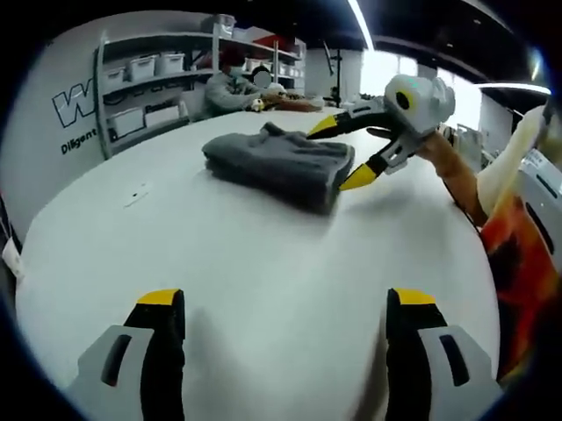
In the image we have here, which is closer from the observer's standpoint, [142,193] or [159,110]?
[142,193]

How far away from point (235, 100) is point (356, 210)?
1.309 m

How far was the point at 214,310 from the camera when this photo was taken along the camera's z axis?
0.129m

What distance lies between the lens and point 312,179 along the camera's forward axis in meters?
0.230

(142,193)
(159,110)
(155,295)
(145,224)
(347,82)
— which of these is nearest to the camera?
(155,295)

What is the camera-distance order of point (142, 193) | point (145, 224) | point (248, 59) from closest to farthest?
point (145, 224) < point (142, 193) < point (248, 59)

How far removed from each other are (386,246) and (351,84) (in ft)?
19.411

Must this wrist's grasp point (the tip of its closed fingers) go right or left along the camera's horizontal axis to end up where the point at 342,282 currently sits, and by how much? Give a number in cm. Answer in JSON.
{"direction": "right", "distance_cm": 5.4}

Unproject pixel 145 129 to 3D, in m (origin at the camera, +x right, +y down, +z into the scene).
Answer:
(-1.510, -0.880, 1.454)

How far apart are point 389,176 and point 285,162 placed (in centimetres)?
23.2

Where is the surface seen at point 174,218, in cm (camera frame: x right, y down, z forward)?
(-15.0, 1.1, 22.2)

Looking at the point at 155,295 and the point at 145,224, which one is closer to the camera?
the point at 155,295

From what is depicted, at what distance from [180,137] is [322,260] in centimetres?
73.8

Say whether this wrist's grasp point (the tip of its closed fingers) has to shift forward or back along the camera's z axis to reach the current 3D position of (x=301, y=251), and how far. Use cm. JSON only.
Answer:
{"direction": "forward", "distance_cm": 6.1}

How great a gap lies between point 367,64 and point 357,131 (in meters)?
5.424

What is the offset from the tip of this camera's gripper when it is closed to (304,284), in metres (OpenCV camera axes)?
(0.020, 0.015, 0.029)

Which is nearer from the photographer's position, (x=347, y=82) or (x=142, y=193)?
(x=142, y=193)

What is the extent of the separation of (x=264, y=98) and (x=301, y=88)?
12.509ft

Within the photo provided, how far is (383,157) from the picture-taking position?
0.207 m

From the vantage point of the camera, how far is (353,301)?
0.138m

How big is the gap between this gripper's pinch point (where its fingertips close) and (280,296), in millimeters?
29

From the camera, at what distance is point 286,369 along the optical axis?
0.093 metres

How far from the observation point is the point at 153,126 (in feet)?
5.015

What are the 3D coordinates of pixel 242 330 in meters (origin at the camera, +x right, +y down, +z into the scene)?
(-0.032, 0.091, 0.118)

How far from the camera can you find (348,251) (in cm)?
18.5

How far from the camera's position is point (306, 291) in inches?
5.82

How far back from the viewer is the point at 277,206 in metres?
0.248
